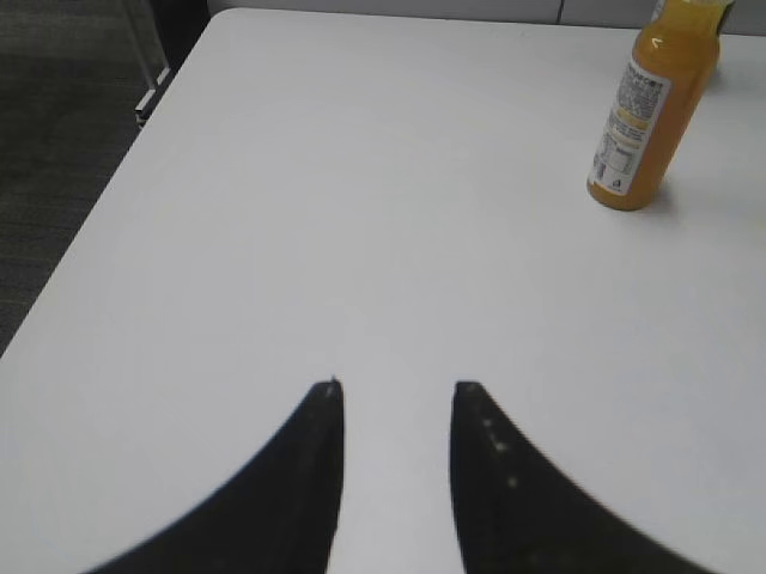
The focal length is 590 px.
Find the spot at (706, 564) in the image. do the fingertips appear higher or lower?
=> Higher.
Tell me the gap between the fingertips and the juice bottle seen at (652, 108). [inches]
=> About 14.4 in.
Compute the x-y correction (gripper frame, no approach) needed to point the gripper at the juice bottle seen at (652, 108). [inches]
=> Right by 7.0 in; up by 1.4 in.
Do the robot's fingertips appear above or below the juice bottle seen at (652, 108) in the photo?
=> Below.
